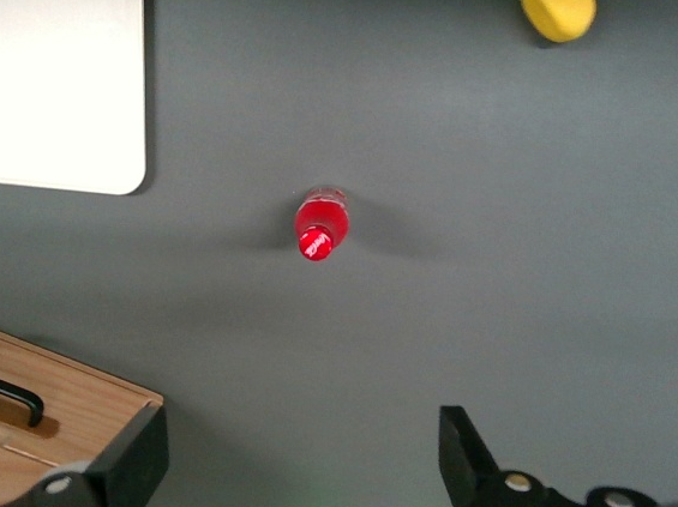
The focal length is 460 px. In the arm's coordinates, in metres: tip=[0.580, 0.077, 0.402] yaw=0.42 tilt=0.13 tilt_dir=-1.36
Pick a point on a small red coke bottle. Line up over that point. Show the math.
Small red coke bottle: at (323, 216)
Where the gripper would land: (323, 248)
Offset right in the image ≈ -0.001 m
Offset up in the image ≈ 0.019 m
Image right, in the arm's axes = (cos(yaw), sin(yaw)) = (cos(0.42), sin(0.42)) = (0.913, 0.408)
Image up, in the arm's axes = (-sin(yaw), cos(yaw)) = (-0.408, 0.913)
Move = offset right × image right + offset up × image up = -0.001 × (0.913, 0.408) + 0.019 × (-0.408, 0.913) = (-0.009, 0.017) m
New position = tip + move = (0.580, 0.077) + (-0.009, 0.017) = (0.571, 0.094) m
Distance to move = √((-0.009)² + 0.017²) = 0.019 m
Already lined up (within 0.02 m)? 0.019 < 0.02, so yes
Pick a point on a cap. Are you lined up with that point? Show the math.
Cap: at (315, 242)
Where the gripper would land: (323, 248)
Offset right in the image ≈ -0.007 m
Offset up in the image ≈ 0.005 m
Image right, in the arm's axes = (cos(yaw), sin(yaw)) = (cos(0.42), sin(0.42)) = (0.913, 0.408)
Image up, in the arm's axes = (-sin(yaw), cos(yaw)) = (-0.408, 0.913)
Move = offset right × image right + offset up × image up = -0.007 × (0.913, 0.408) + 0.005 × (-0.408, 0.913) = (-0.008, 0.002) m
New position = tip + move = (0.580, 0.077) + (-0.008, 0.002) = (0.572, 0.079) m
Distance to move = √((-0.008)² + 0.002²) = 0.008 m
Lined up (within 0.02 m)? 0.008 < 0.02, so yes
